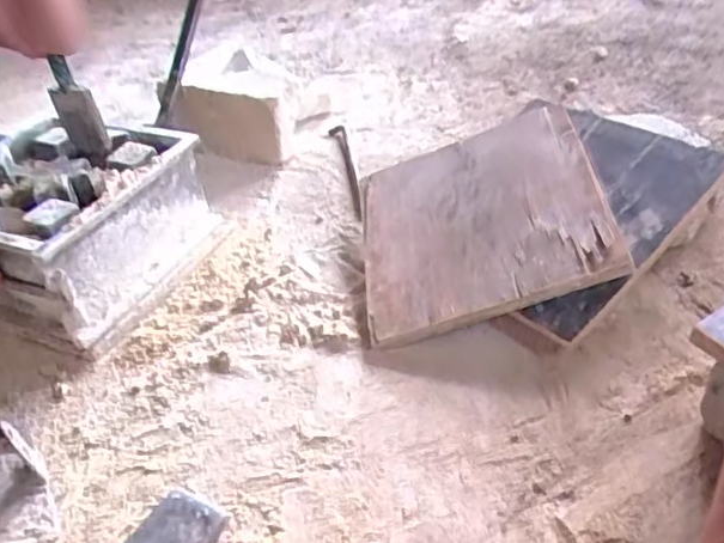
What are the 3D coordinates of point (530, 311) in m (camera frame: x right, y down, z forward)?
(0.156, 0.037, 0.643)

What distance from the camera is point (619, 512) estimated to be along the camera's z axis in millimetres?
513

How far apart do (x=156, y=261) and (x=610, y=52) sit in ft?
2.75

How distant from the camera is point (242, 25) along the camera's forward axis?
53.24 inches

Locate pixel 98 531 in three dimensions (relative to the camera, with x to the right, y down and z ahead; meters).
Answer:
(-0.202, 0.200, 0.545)

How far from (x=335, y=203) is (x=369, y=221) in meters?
0.10

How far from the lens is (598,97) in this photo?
1.03 metres

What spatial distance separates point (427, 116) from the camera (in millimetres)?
1042

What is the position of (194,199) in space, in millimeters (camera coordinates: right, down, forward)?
(-183, -79, 774)

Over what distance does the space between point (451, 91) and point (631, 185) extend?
49.2 centimetres

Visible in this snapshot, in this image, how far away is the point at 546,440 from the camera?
0.57 metres

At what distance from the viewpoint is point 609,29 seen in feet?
4.04

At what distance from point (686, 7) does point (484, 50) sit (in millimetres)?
432

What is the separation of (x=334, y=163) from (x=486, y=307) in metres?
0.36

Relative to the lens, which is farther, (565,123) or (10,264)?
(565,123)

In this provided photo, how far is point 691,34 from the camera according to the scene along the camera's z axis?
46.80 inches

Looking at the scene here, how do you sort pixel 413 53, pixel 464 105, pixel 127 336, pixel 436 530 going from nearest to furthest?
pixel 436 530 < pixel 127 336 < pixel 464 105 < pixel 413 53

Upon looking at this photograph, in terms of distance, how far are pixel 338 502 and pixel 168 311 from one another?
0.29 meters

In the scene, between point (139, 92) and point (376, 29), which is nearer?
point (139, 92)

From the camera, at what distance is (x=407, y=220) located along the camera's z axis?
2.437 ft

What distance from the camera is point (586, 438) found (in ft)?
1.85

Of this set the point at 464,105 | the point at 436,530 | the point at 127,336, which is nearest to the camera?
the point at 436,530

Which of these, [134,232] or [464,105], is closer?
[134,232]
